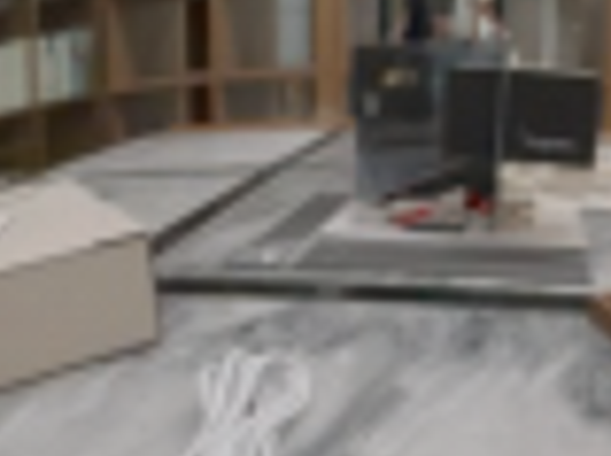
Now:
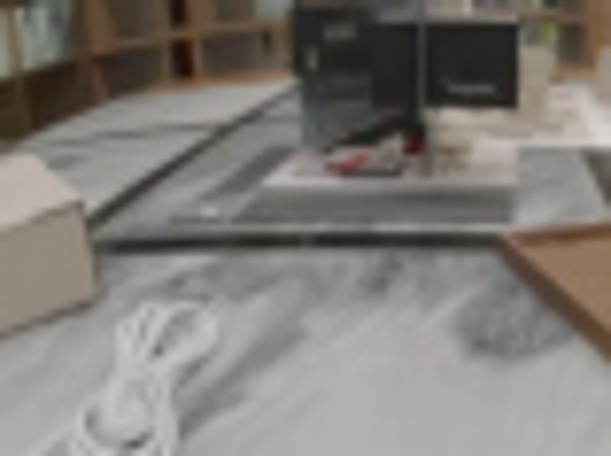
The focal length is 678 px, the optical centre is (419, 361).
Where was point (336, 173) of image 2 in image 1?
[397, 225]
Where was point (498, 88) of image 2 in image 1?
[576, 144]
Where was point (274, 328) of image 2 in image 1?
[368, 385]
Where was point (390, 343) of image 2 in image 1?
[501, 407]
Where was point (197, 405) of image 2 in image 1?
out of view
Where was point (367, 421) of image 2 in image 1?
out of view
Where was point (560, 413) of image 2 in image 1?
out of view
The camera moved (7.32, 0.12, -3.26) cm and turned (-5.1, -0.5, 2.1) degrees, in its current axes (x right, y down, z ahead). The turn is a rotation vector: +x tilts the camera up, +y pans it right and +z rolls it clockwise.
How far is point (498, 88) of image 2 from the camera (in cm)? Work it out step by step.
Match in image 1: (576, 144)
Lens distortion: too large to triangulate
Estimated depth ~ 64.6 cm
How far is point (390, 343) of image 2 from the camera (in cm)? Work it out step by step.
Match in image 1: (501, 407)
Lens distortion: small
Corrected for the turn = (501, 407) rotated by (5.1, 0.5, -2.1) degrees = (507, 343)
Parallax in x = 507 - 390 = 117 px
Pixels from centre = 507 - 419 = 88 px
Depth = (focal length * move right - pixels from centre * move ahead) / parallax = (678 * 7.32 - 88 * (-3.26)) / 117 = (4962.96 - (-286.88)) / 117 = 5249.84 / 117 = 44.9 cm
